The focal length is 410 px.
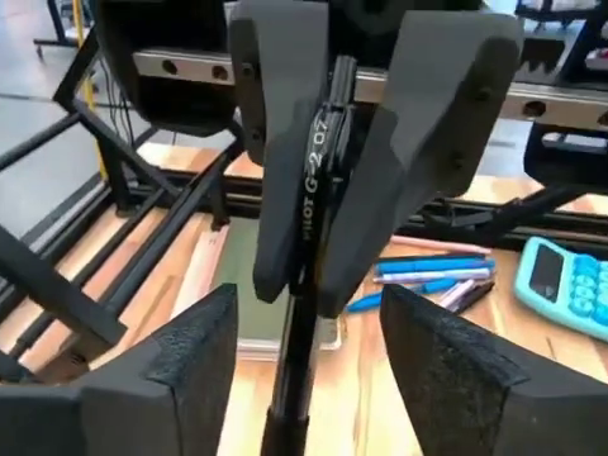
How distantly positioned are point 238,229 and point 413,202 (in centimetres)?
37.9

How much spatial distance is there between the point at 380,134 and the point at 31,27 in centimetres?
518.2

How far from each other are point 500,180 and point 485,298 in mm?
266

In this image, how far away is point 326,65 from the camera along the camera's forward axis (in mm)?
114

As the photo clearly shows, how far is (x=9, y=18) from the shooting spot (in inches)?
166.26

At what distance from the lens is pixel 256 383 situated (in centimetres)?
36.2

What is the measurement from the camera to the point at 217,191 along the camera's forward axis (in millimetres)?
496

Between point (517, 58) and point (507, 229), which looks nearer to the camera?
point (517, 58)

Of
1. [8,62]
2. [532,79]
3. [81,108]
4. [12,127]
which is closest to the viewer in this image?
[532,79]

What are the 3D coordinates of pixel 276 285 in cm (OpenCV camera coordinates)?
(-0.6, 1.2, 8.8)

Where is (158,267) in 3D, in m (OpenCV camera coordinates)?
(-0.171, 0.047, 0.473)

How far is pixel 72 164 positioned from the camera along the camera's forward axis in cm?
207.8

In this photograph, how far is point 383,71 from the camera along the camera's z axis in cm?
13.2

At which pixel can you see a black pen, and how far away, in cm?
(303, 241), 9.6 cm

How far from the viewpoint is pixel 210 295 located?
0.10 meters

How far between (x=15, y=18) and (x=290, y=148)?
18.564 ft

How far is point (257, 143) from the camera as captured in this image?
143mm

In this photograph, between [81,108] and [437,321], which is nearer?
[437,321]
